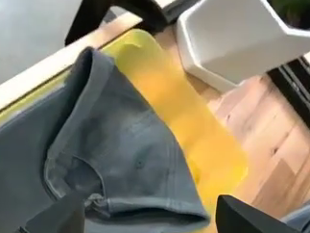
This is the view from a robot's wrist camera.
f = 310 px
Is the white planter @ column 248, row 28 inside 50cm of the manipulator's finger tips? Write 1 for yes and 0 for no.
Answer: 1
